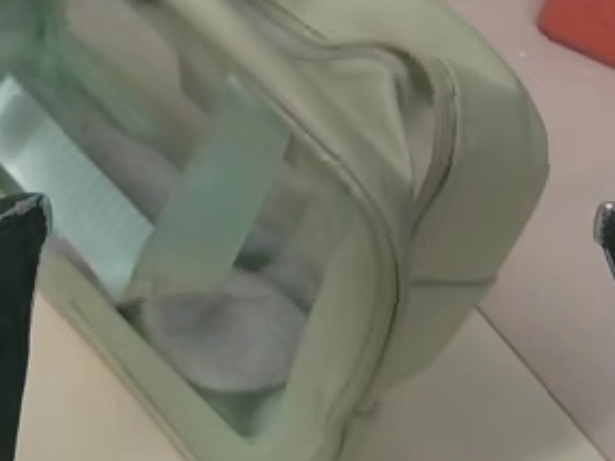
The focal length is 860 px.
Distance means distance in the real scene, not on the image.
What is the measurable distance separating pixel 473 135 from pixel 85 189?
5.75 inches

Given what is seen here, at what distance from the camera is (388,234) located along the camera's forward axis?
21.0 cm

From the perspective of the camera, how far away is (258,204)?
0.245 m

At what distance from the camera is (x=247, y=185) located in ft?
0.800

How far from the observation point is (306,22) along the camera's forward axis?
240 mm

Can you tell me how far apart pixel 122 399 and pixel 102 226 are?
6.2 cm

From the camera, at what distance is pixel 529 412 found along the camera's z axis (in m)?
0.345

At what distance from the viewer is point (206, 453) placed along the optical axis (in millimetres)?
296

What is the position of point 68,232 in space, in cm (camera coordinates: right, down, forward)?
(-8.7, 0.1, 30.9)

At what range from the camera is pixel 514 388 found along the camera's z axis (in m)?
0.351

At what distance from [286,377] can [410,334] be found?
0.046 m

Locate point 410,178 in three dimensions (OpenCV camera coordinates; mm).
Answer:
(25, -13, 213)

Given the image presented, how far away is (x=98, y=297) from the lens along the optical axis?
0.311 m

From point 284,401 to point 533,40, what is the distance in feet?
1.090

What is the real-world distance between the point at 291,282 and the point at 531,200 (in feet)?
0.249

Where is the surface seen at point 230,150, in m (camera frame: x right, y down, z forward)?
(-0.022, -0.023, 0.242)

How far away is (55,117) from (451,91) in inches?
6.35

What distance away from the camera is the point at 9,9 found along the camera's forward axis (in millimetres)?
308
